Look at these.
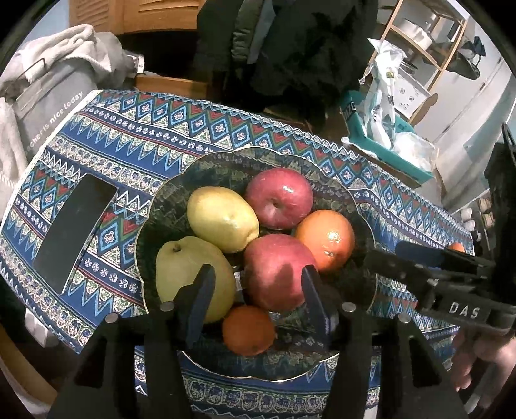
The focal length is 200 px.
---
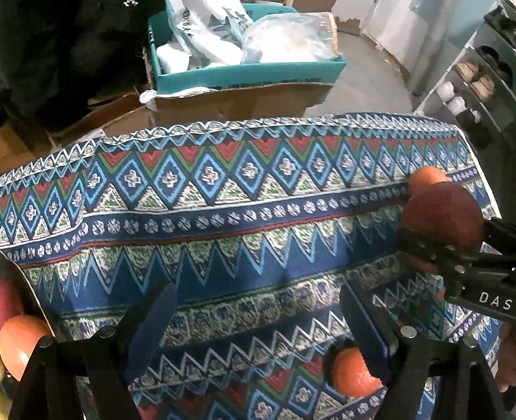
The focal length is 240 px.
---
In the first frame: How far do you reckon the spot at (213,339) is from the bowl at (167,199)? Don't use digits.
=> One hundred fifty millimetres
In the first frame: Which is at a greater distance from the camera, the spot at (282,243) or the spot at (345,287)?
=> The spot at (345,287)
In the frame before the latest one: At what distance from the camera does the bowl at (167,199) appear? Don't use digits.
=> One hundred eighty-seven millimetres
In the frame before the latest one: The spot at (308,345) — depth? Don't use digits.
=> One hundred eighty-three millimetres
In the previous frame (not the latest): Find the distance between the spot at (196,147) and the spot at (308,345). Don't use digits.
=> Two hundred ninety-seven millimetres
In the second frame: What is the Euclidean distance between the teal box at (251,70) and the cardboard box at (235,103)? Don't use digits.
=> Seventy-four millimetres
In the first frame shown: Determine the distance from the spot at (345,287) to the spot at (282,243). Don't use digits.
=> One hundred three millimetres
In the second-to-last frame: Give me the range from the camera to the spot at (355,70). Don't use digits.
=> Three hundred seventy-two millimetres
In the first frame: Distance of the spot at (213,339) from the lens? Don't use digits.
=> One hundred sixty-six millimetres
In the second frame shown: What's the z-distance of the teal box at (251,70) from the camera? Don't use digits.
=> Three hundred thirty-five millimetres
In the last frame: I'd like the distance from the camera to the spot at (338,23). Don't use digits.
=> One thousand two hundred thirty-five millimetres
